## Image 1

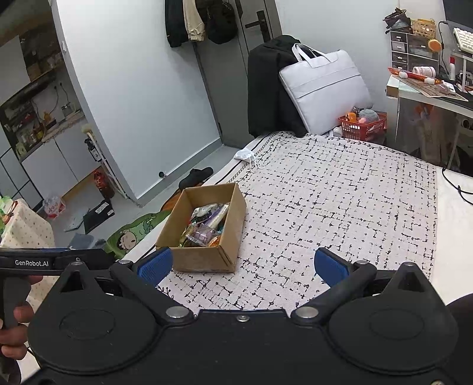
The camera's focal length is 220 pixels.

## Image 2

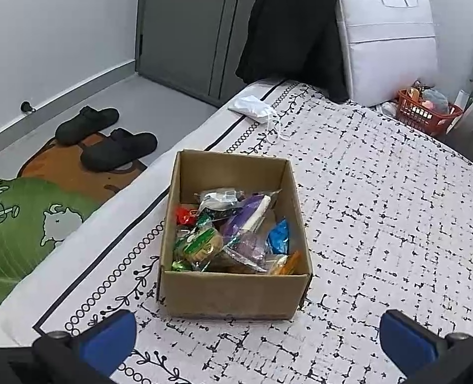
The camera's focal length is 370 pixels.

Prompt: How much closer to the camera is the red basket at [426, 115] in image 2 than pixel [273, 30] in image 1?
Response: 22 cm

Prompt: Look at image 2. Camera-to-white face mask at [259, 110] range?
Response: Roughly 68 cm

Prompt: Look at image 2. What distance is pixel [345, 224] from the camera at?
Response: Roughly 55 cm

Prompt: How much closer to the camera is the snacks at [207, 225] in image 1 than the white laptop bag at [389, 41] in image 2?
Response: 30 cm

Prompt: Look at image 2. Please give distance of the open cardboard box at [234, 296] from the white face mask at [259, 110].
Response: Roughly 41 cm

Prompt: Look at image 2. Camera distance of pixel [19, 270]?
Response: Roughly 87 cm

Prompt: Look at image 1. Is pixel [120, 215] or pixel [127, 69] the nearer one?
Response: Pixel [127, 69]

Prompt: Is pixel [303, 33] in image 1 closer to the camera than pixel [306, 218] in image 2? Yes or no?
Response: No

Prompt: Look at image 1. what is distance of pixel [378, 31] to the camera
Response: Roughly 64 cm

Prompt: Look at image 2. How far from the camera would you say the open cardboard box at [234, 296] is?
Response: Roughly 37 cm

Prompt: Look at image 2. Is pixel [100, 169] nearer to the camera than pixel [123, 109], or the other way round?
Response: Pixel [100, 169]

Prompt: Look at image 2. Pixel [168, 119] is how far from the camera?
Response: Roughly 149 cm

